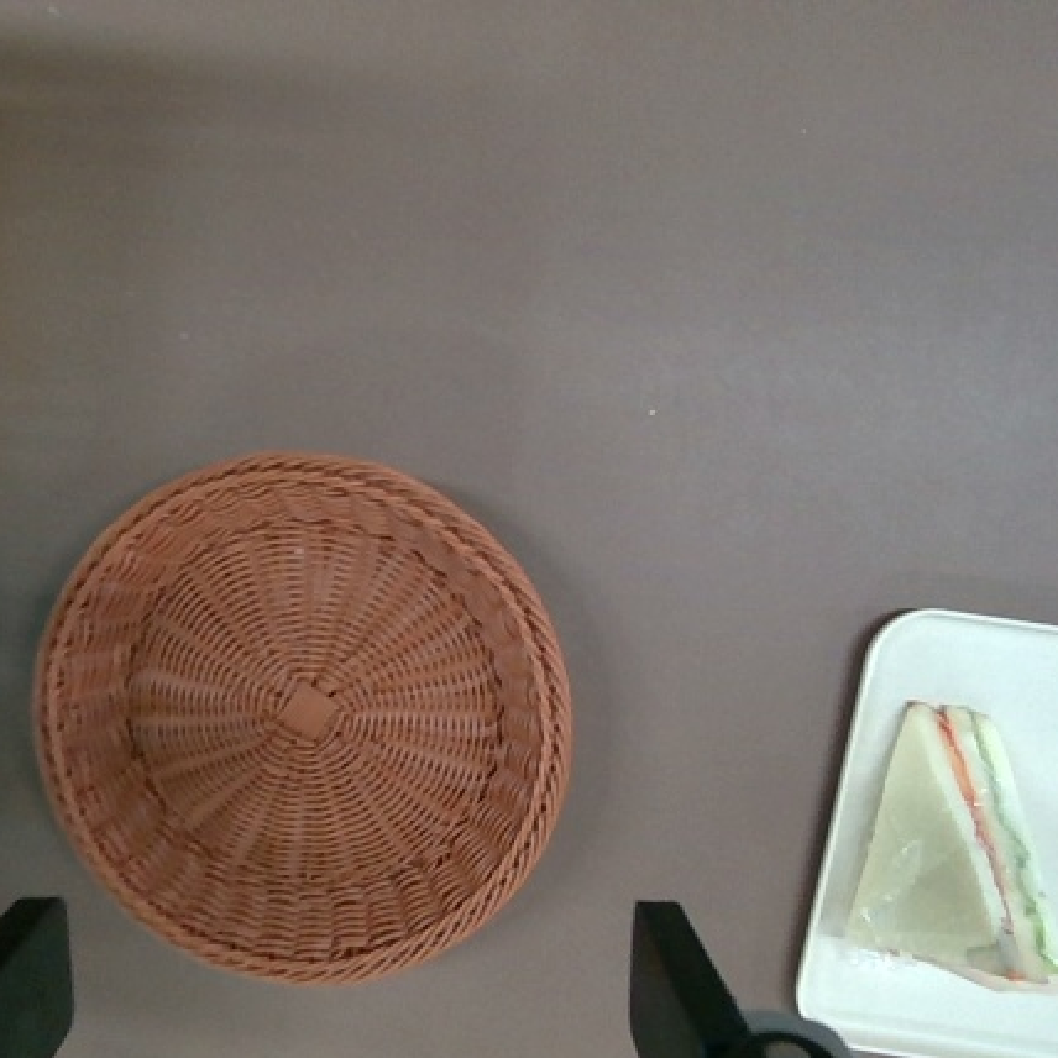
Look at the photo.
Question: Getting the basket at [305, 693] to the sandwich means moving it which way on screen, right or left?
Answer: right

Question: Is the basket at [305, 693] narrow enough to fit in a gripper that opens to 100 mm?
Answer: no

Question: Ignoring horizontal offset, is the basket at [305, 693] down or up from the sandwich in the frame?
Answer: up

